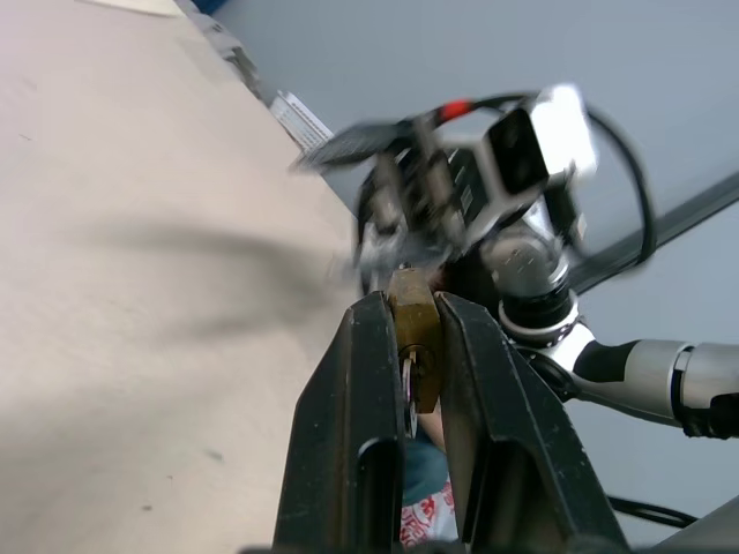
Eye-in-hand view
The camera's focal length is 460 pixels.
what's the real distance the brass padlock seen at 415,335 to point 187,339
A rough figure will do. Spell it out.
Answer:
Seven inches
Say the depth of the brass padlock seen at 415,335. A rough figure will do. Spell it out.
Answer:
Four inches
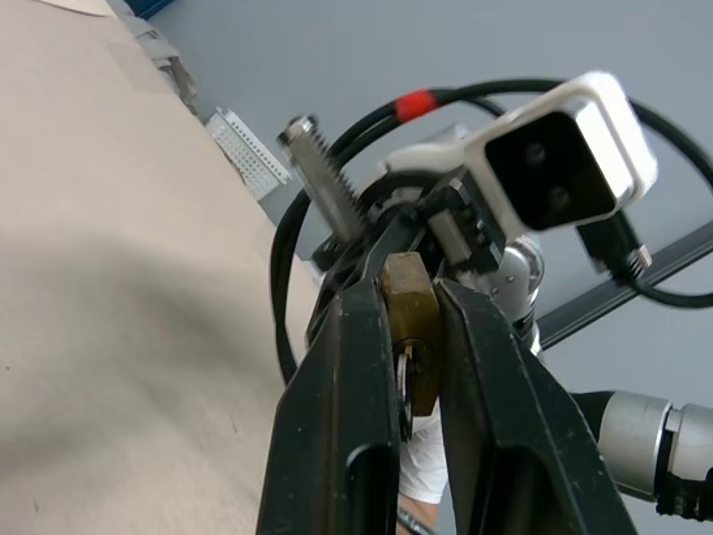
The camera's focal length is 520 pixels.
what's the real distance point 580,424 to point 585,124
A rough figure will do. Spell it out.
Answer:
Five inches
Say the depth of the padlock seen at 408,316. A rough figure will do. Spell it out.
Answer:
Four inches
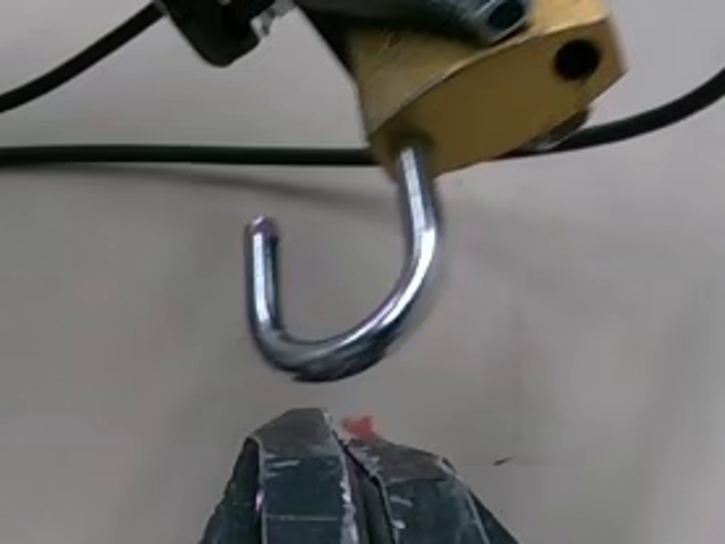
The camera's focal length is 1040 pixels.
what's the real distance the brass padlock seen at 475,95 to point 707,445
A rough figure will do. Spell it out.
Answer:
Seven inches
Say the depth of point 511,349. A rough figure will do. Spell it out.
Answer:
Eleven inches
